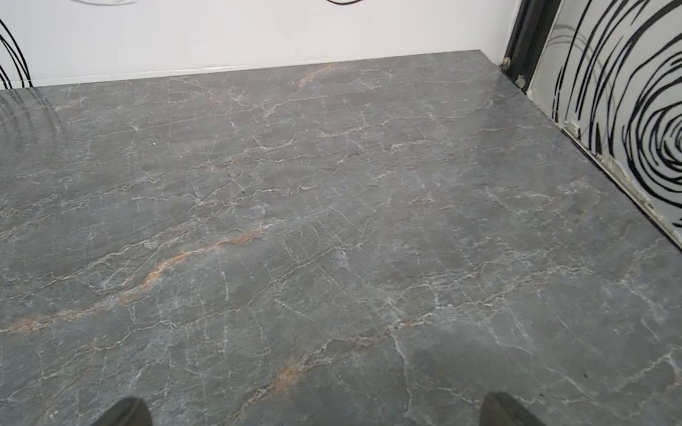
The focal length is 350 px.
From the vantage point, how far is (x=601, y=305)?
0.720 feet

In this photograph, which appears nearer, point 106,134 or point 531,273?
point 531,273

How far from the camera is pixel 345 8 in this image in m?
0.415

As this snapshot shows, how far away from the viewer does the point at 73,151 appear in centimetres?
32.3

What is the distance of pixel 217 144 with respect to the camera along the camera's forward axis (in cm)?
33.1

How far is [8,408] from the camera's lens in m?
0.171

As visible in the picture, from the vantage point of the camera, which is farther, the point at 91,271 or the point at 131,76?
the point at 131,76

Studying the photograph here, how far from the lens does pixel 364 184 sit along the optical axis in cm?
29.2

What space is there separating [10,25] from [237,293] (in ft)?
1.427

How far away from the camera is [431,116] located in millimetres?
362

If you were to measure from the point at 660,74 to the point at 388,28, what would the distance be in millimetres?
260

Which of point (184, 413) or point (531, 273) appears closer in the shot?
point (184, 413)

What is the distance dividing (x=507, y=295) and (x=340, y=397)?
0.117 meters

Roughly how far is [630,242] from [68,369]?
354mm

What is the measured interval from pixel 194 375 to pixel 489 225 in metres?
0.212

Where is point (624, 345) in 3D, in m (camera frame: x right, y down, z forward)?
(0.151, 0.066, 0.203)

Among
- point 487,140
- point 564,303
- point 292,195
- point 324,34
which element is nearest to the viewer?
point 564,303

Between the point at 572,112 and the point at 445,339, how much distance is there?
32.4cm

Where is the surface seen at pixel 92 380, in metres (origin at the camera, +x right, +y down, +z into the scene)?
(-0.135, 0.085, 0.182)

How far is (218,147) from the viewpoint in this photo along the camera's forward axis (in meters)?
0.326

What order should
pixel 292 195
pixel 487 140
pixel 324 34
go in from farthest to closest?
1. pixel 324 34
2. pixel 487 140
3. pixel 292 195

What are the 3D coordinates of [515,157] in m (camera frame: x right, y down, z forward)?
(0.147, -0.044, 0.315)

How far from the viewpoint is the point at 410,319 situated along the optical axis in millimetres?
211
